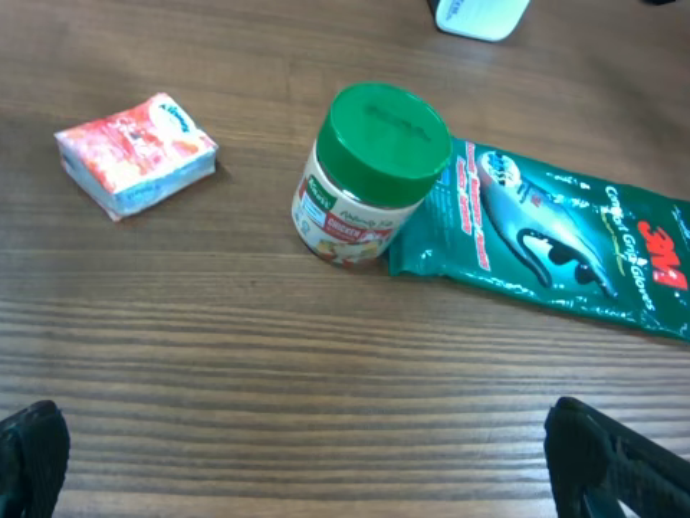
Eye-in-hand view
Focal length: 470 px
the ribbed green cap width	2.4 inches
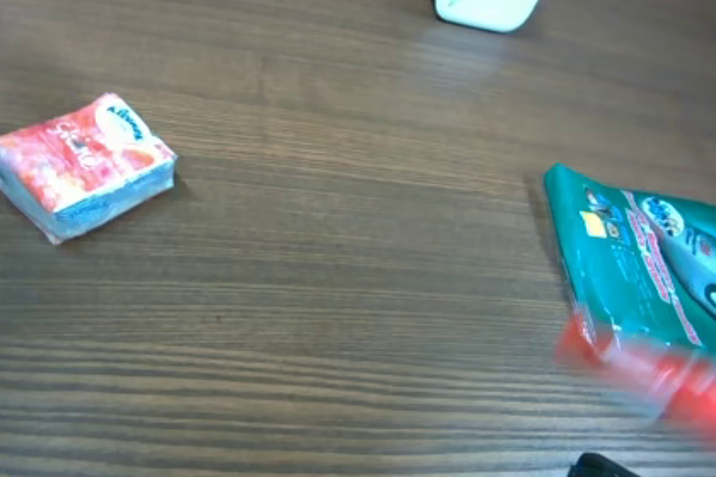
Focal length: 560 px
the packet at (80,164) width	2.9 inches
